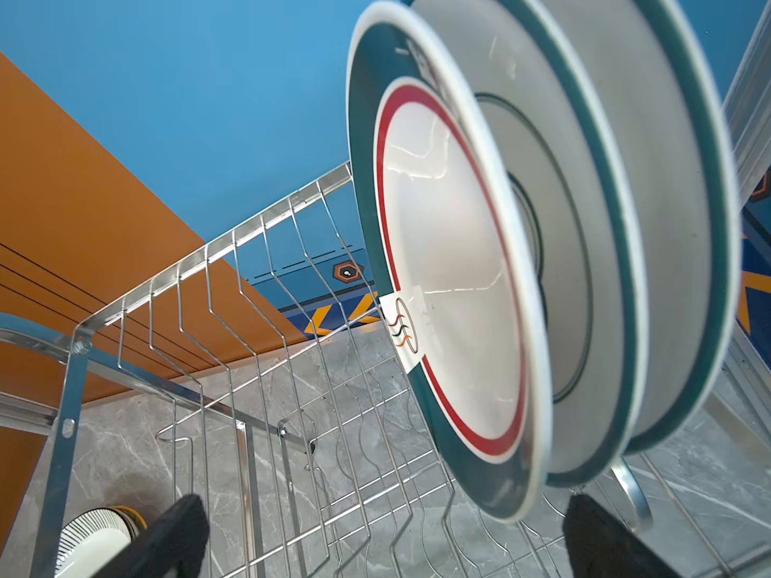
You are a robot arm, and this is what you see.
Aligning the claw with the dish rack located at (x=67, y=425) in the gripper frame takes 20.2 centimeters left and 6.9 centimeters down.
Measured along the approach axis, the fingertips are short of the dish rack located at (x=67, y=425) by 10.4 centimeters.
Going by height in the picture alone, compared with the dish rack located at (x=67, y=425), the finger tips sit lower.
